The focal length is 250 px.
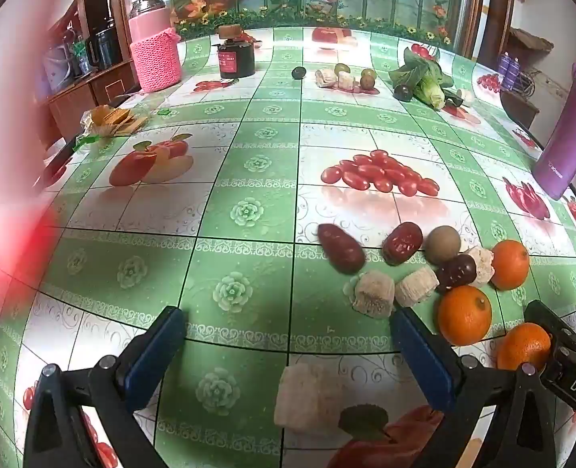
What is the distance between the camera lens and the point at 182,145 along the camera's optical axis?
0.20m

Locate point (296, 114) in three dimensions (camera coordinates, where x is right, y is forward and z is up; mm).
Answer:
(9, 231, 121)

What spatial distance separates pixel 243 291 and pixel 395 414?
0.10 metres

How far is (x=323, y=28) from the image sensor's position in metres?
0.35

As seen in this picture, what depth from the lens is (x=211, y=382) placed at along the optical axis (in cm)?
9.0

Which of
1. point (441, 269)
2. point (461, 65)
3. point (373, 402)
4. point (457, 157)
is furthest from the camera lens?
point (461, 65)

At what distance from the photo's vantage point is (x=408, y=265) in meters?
0.13

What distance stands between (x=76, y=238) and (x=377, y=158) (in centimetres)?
24.9

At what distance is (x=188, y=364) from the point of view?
95 mm

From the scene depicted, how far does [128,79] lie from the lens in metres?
0.92

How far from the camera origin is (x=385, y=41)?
0.35m

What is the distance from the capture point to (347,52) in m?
0.38

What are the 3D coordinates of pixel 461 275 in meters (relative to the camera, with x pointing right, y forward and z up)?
(0.091, 0.105, -0.022)

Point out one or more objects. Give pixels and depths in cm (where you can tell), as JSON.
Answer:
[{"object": "leafy cabbage", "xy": [423, 75], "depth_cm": 26.2}, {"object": "brown round fruit", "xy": [443, 244], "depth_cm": 12.0}, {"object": "dark jar", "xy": [235, 52], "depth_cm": 28.6}, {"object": "dark plum", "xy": [457, 271], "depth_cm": 10.6}, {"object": "purple flask", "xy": [572, 127]}, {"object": "pink knit-covered container", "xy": [155, 52], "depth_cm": 26.1}]

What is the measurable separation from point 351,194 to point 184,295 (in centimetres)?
12.0

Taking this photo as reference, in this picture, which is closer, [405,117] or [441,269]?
[441,269]

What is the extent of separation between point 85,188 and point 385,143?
0.28 m
